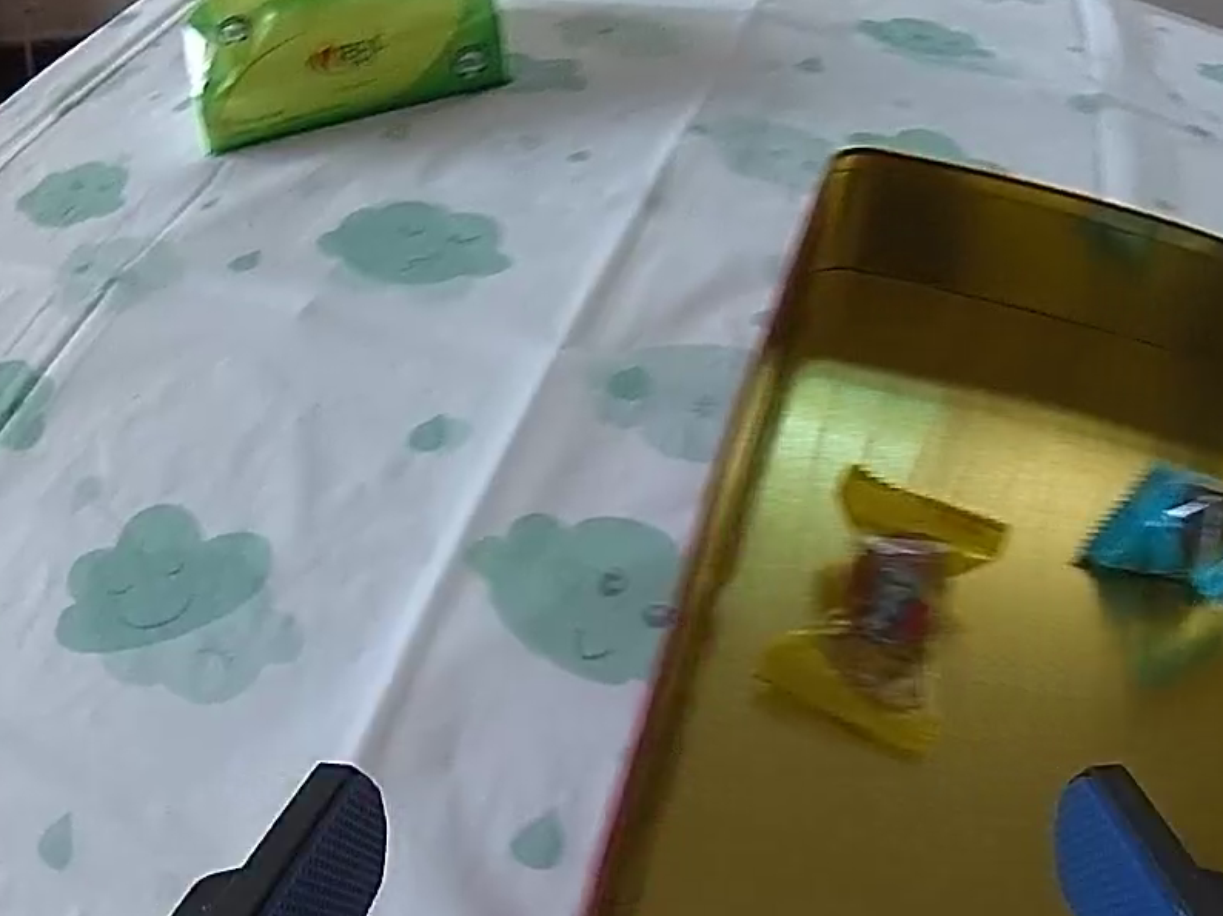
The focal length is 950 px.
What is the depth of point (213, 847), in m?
0.184
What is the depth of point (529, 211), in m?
0.316
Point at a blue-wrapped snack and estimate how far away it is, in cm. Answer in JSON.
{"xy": [1186, 525], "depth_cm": 22.2}
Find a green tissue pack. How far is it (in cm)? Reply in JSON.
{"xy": [356, 19], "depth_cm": 32.2}
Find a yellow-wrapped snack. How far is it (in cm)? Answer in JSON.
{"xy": [852, 665], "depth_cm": 21.1}
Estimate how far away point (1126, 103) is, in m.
0.395
